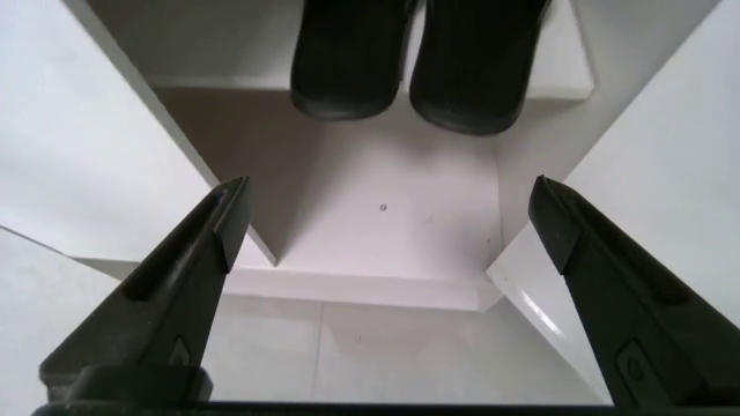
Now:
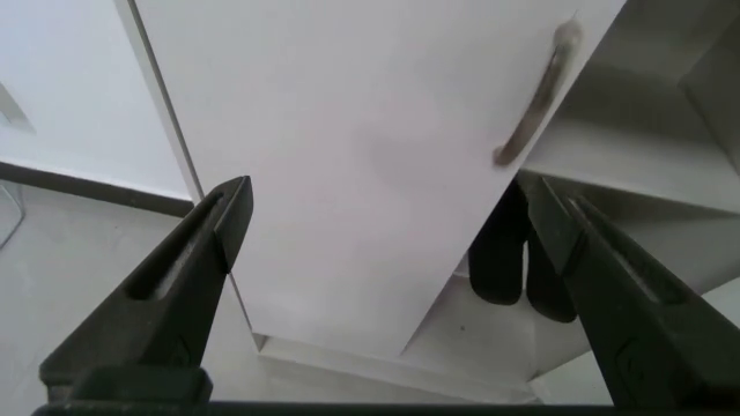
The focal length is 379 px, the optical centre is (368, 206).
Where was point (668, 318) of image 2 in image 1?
on the gripper
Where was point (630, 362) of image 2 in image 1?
on the gripper
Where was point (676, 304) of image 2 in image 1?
on the gripper
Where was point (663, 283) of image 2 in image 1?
on the gripper
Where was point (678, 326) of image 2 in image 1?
on the gripper
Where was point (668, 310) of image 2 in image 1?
on the gripper
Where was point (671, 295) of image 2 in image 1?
on the gripper
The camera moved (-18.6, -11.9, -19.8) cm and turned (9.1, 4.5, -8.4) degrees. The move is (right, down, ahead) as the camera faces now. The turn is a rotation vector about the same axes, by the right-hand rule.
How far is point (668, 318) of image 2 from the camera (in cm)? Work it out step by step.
Match in image 1: it moves with the camera, so can't triangulate
Estimated depth ≈ 7.2 cm
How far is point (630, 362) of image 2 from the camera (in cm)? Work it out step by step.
Match in image 1: it moves with the camera, so can't triangulate
Estimated depth ≈ 7.8 cm
